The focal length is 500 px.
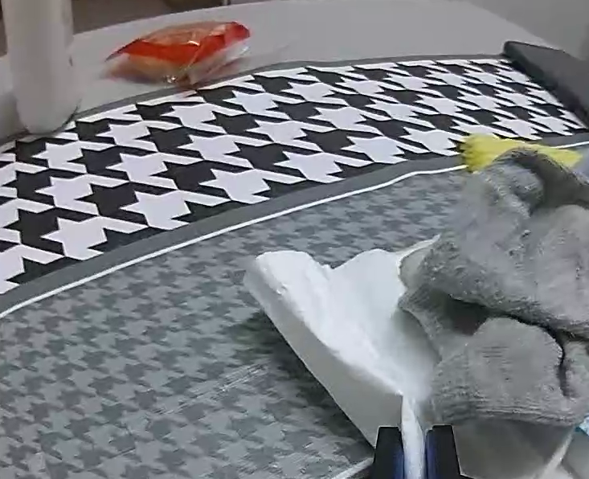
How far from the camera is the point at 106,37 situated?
0.353 metres

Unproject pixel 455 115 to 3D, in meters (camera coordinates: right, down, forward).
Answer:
(0.093, -0.077, 0.283)

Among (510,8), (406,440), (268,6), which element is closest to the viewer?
(406,440)

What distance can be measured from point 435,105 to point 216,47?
0.139m

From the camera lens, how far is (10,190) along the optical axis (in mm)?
211

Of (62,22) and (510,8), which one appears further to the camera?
(510,8)

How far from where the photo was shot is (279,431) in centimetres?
13.3

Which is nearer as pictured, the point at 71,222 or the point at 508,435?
the point at 508,435

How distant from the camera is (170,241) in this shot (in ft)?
0.616

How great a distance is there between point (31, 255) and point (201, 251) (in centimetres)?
7.2

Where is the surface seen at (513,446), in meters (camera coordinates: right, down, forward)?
(0.058, 0.056, 0.116)

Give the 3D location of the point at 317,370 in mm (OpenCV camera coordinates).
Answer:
(6, 36, 135)

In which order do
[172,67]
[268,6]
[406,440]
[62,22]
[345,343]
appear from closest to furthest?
[406,440] < [345,343] < [62,22] < [172,67] < [268,6]

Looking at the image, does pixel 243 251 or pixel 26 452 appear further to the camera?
pixel 243 251

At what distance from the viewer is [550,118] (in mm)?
302

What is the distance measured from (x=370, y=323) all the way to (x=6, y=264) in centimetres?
14.6

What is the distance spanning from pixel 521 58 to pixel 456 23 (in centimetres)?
10.6

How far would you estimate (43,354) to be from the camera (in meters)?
0.148

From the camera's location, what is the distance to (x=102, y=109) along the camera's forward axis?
0.869 ft

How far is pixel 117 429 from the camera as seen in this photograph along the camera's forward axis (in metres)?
0.130

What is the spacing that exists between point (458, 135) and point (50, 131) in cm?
22.7

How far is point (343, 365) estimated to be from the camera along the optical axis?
130 millimetres

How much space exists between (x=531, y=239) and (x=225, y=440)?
0.359ft
